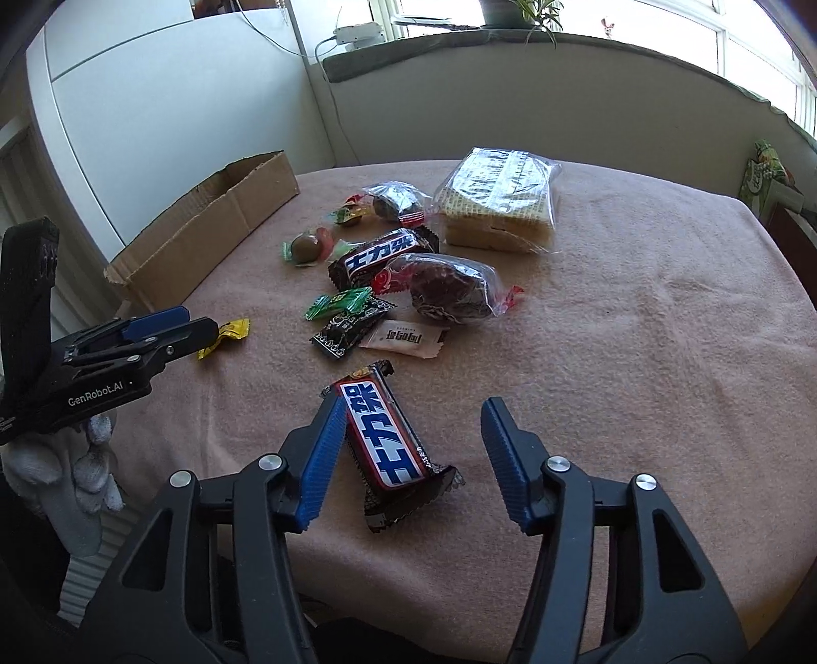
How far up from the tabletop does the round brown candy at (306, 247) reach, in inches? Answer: 0.6
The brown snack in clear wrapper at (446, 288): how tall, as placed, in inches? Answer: 1.3
